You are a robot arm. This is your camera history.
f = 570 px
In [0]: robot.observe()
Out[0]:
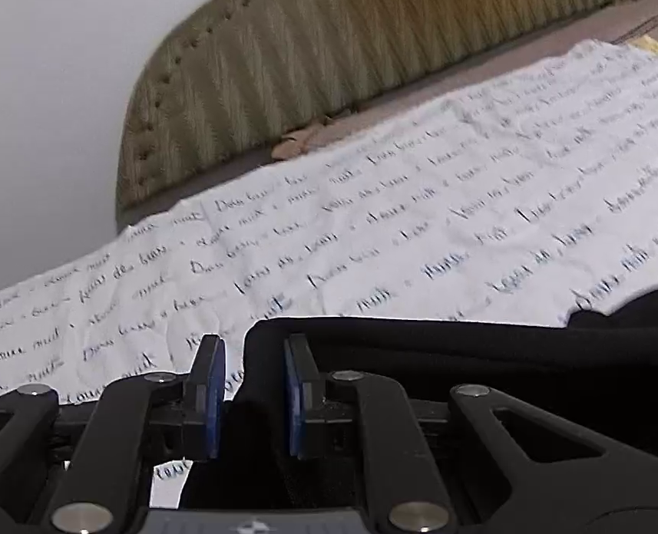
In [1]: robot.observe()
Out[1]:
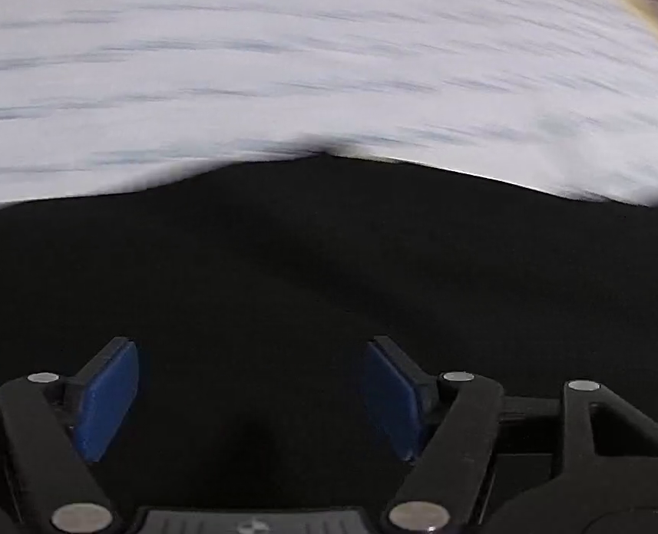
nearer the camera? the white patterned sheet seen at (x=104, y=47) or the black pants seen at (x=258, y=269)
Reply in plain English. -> In this photo, of the white patterned sheet seen at (x=104, y=47) and the black pants seen at (x=258, y=269), the one closer to the camera is the black pants.
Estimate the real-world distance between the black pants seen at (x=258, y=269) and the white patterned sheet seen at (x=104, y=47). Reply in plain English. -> Going straight from the black pants seen at (x=258, y=269) to the white patterned sheet seen at (x=104, y=47) covers 10.2 inches.
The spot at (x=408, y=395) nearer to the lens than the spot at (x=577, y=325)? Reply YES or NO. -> YES.
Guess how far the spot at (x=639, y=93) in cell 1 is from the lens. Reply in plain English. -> The z-distance from the camera to the spot at (x=639, y=93) in cell 1 is 22.3 inches.
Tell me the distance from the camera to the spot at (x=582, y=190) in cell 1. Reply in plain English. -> Looking through the camera, the spot at (x=582, y=190) in cell 1 is about 15.6 inches away.
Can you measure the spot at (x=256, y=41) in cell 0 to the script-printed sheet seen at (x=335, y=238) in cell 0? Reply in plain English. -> The segment joining the spot at (x=256, y=41) in cell 0 and the script-printed sheet seen at (x=335, y=238) in cell 0 has a length of 27.0 inches.
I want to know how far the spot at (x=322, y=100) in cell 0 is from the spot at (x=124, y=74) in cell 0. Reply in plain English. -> As the crow flies, the spot at (x=322, y=100) in cell 0 to the spot at (x=124, y=74) in cell 0 is 16.6 inches.
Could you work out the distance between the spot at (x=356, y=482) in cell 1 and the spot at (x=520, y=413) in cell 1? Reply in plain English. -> Between the spot at (x=356, y=482) in cell 1 and the spot at (x=520, y=413) in cell 1, the distance is 4.8 inches.
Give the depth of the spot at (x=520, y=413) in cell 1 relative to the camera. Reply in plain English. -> Seen from the camera, the spot at (x=520, y=413) in cell 1 lies at a depth of 3.6 inches.
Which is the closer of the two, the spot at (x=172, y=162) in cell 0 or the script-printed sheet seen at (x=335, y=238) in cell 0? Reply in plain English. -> Between the spot at (x=172, y=162) in cell 0 and the script-printed sheet seen at (x=335, y=238) in cell 0, the lens is nearest to the script-printed sheet seen at (x=335, y=238) in cell 0.
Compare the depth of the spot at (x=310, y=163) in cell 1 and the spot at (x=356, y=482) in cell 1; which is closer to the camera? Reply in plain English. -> From the camera's viewpoint, the closer of the spot at (x=310, y=163) in cell 1 and the spot at (x=356, y=482) in cell 1 is the spot at (x=356, y=482) in cell 1.
